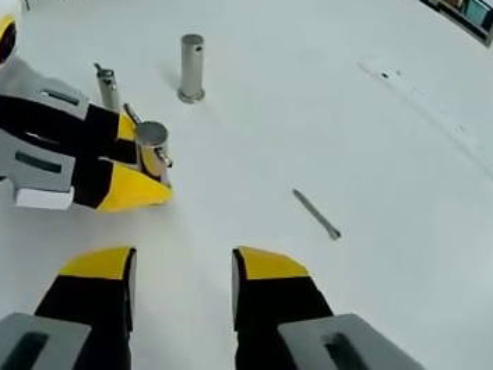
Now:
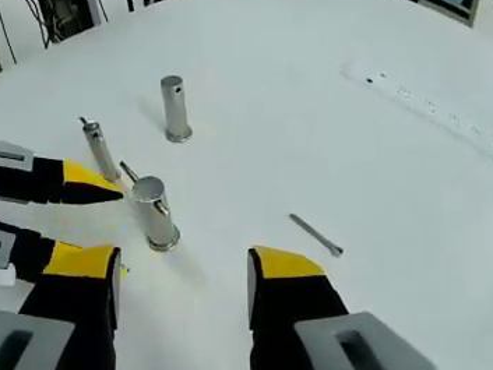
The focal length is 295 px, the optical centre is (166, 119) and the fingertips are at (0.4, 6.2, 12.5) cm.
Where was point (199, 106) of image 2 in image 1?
[214, 71]
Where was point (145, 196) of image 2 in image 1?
[147, 141]
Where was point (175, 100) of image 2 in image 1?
[194, 60]
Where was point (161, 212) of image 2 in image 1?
[160, 160]
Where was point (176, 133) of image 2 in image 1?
[189, 93]
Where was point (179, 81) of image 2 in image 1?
[200, 41]
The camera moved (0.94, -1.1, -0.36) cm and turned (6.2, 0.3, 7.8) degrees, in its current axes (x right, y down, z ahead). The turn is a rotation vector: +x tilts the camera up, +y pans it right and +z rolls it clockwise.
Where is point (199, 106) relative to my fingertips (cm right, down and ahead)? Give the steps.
In image 1: (214, 71)
Lens distortion: small
Corrected for the turn = (214, 71) rotated by (-6.2, -0.3, -7.8) degrees = (207, 97)
Disparity in y = 97 - 106 = -9 px, too small to triangulate
Estimated depth ≈ 33.3 cm
Right of the camera = (x - centre x) * depth / focal length = (199 - 166) * 33.3 / 295 = 3.7 cm
Down from the camera = (y - centre y) * depth / focal length = (106 - 119) * 33.3 / 295 = -1.5 cm
From the fingertips = (right, down, depth) - fingertips = (3.7, -1.5, 33.3) - (0.4, 6.2, 12.5) = (3.3, -7.7, 20.8) cm
Would closing now pinch that exact spot? no
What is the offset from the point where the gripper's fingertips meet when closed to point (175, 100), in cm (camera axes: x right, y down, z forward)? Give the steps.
In image 1: (194, 60)
Lens distortion: small
Corrected for the turn = (194, 60) rotated by (-6.2, -0.3, -7.8) degrees = (186, 89)
Disparity in x = 186 - 175 = 11 px
Pixels from centre = 186 - 166 = 20 px
Depth = (focal length * move right - pixels from centre * move ahead) / disparity = (295 * 0.94 - 20 * (-0.36)) / 11 = (277.3 - (-7.2)) / 11 = 284.5 / 11 = 25.9 cm
Right of the camera = (x - centre x) * depth / focal length = (175 - 166) * 25.9 / 295 = 0.8 cm
Down from the camera = (y - centre y) * depth / focal length = (100 - 119) * 25.9 / 295 = -1.7 cm
From the fingertips = (right, down, depth) - fingertips = (0.8, -1.7, 25.9) - (0.4, 6.2, 12.5) = (0.4, -7.9, 13.4) cm
Would closing now pinch that exact spot? no
